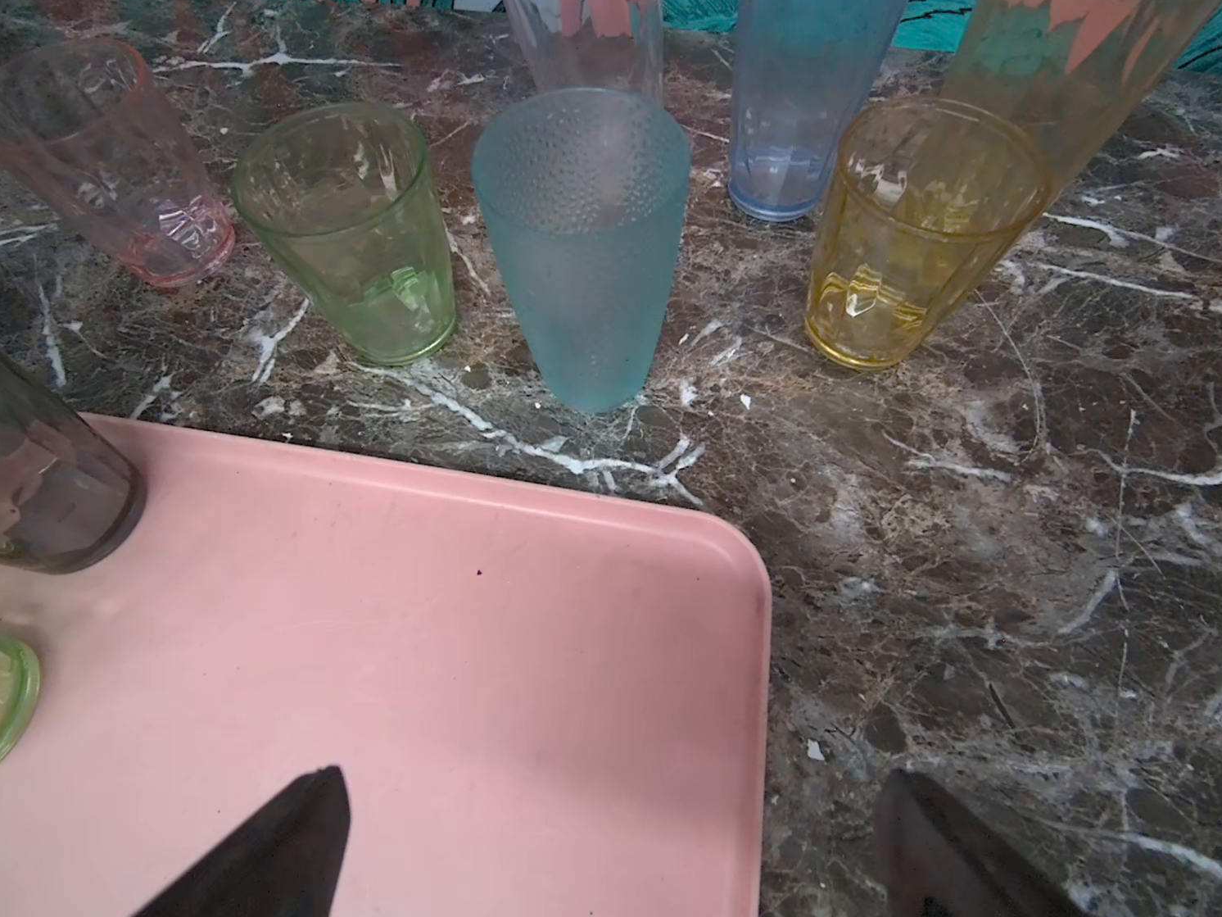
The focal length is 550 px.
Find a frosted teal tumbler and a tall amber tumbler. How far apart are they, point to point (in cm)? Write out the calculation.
Frosted teal tumbler: pixel (600, 138), depth ≈ 22.3 cm
Tall amber tumbler: pixel (1070, 49), depth ≈ 21.3 cm
Difference across the image ≈ 18.3 cm
Depth difference = 22.3 − 21.3 = 1.0 cm
Distance = √(difference across the image² + depth difference²) = √(18.3² + 1.0²) = 18.3 cm
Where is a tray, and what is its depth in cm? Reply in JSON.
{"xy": [496, 643], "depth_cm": 23.9}
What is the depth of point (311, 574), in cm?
25.4
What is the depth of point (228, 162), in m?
0.388
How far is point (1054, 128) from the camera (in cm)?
23.5
